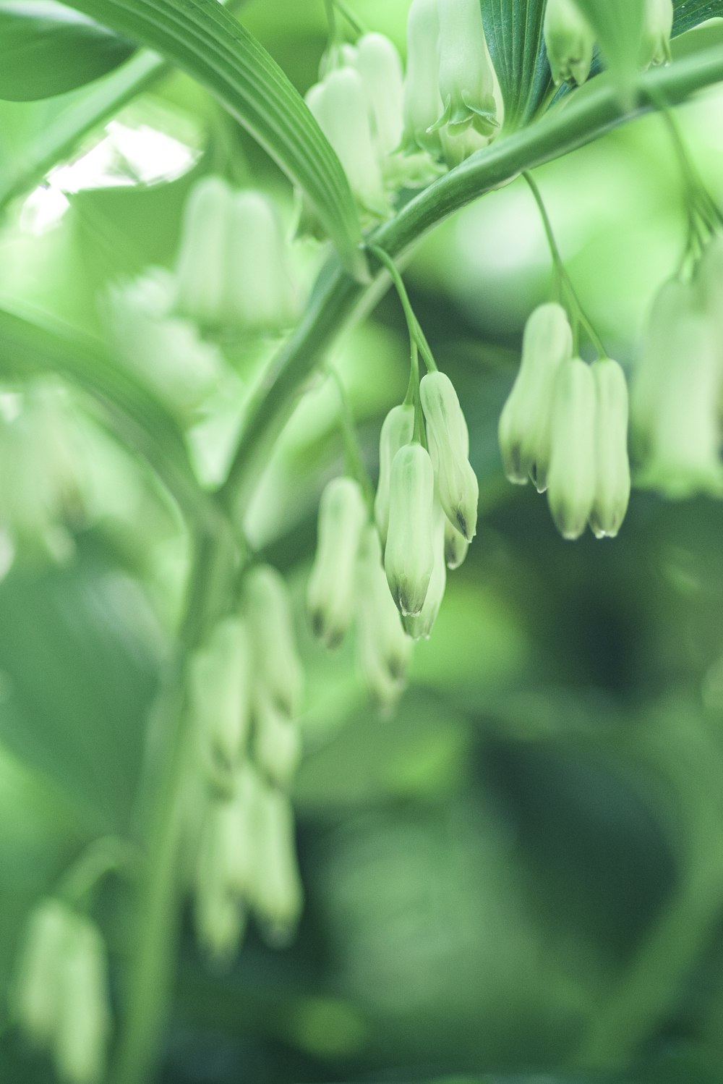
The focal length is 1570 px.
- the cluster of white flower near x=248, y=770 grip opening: 1 centimetre
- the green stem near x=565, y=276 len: 2 centimetres
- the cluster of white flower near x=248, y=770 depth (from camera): 20 centimetres
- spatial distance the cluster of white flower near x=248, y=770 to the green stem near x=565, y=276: 8 centimetres
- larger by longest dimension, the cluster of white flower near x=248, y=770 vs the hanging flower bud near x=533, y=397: the cluster of white flower
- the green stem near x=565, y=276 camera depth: 14 centimetres
